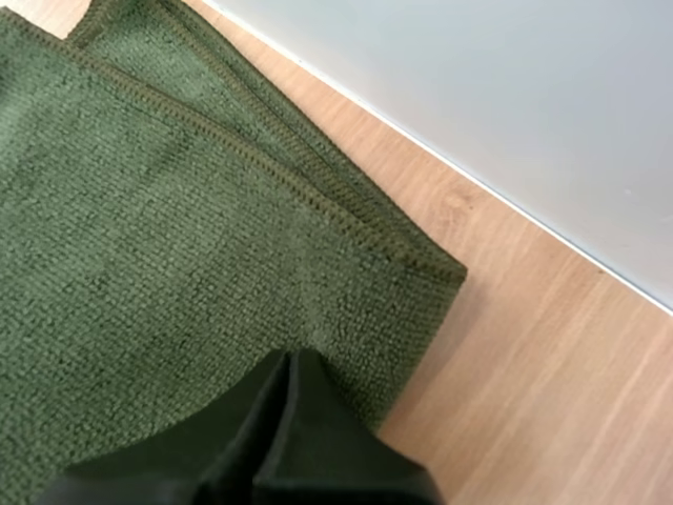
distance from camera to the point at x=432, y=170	140 mm
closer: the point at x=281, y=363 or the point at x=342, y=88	the point at x=281, y=363
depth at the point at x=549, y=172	131 mm
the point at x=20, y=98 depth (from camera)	150 mm
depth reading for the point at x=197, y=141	139 mm
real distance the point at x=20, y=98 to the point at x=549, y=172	190 mm
